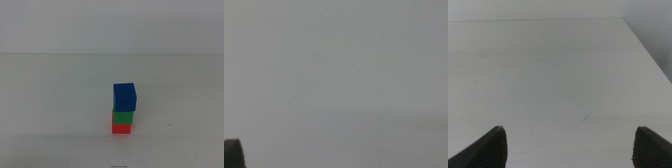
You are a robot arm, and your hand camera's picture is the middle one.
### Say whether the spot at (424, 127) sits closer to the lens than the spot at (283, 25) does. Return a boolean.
true

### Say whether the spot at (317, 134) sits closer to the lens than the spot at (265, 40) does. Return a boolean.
true

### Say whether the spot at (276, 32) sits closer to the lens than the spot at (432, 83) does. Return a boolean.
false

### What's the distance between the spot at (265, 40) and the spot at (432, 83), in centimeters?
That's roughly 17.3cm.

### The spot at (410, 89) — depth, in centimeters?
About 33.6cm.

